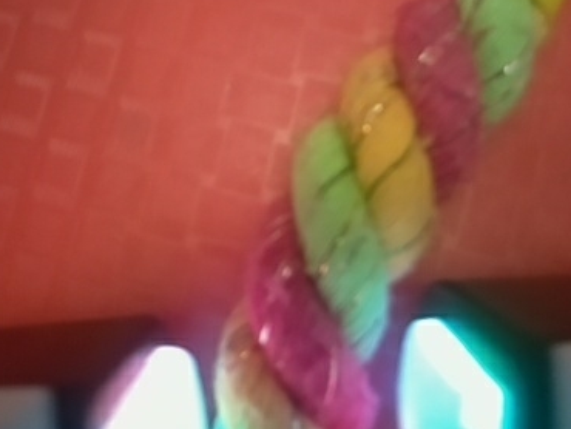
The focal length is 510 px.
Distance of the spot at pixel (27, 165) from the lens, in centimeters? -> 6.8 centimeters
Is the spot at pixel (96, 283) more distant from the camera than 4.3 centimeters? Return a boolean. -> true
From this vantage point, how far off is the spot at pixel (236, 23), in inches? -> 2.6 inches
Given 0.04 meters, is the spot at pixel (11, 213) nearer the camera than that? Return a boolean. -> false
